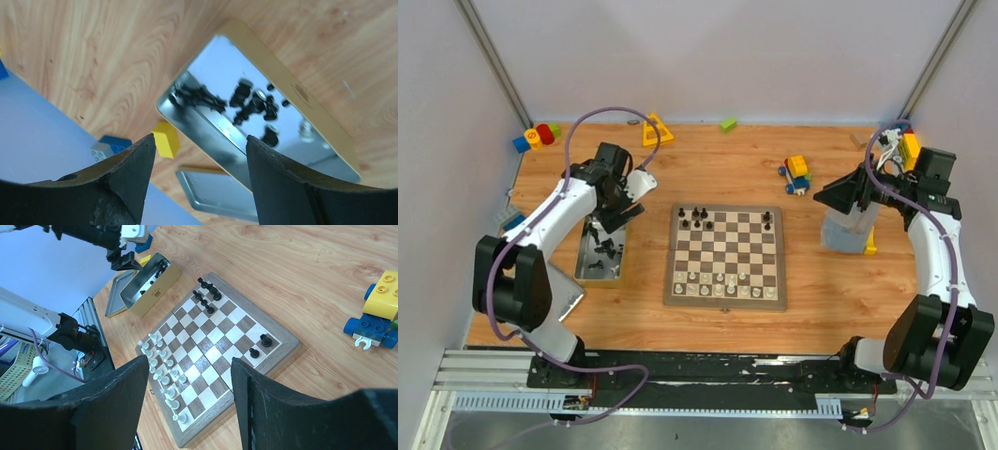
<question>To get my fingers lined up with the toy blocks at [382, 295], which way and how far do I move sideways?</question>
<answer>right 233 millimeters</answer>
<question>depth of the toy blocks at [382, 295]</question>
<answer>244 millimeters</answer>
